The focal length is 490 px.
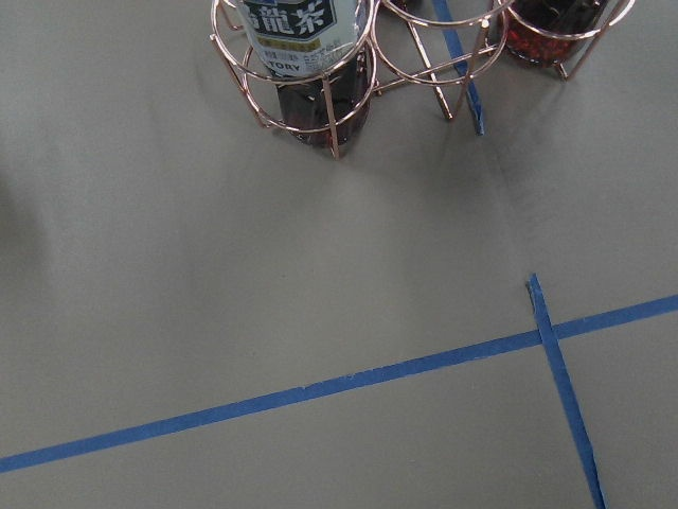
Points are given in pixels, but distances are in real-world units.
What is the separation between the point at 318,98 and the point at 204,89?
135 mm

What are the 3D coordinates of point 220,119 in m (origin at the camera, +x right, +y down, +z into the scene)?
(-0.090, -0.105, 0.375)

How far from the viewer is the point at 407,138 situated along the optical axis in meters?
0.358

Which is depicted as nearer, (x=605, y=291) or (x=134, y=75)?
(x=605, y=291)

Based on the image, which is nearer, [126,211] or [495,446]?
[495,446]

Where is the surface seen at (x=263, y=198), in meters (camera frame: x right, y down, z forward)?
(-0.056, -0.043, 0.361)

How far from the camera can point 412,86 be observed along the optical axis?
0.365 m

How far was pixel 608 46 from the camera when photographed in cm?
35.7

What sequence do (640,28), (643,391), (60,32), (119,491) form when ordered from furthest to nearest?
(60,32) > (640,28) > (119,491) > (643,391)

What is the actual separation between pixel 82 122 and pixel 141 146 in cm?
5.5

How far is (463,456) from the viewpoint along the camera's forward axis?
12.45 inches

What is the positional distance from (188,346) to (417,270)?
0.169 m

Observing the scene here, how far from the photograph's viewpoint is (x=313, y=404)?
0.331 metres

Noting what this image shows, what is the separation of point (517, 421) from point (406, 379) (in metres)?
0.075

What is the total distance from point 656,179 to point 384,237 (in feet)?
0.623

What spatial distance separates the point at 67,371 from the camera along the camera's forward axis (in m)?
0.351

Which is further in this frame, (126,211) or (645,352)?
(126,211)

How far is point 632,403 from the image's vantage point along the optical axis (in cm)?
31.2

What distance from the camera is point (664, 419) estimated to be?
0.309m

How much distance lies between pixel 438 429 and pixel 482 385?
4.1cm

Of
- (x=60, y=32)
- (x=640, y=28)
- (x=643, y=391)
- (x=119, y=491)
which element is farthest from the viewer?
(x=60, y=32)

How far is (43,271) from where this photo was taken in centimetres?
36.7

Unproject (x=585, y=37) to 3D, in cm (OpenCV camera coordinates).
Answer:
(15.3, -13.7, 30.6)
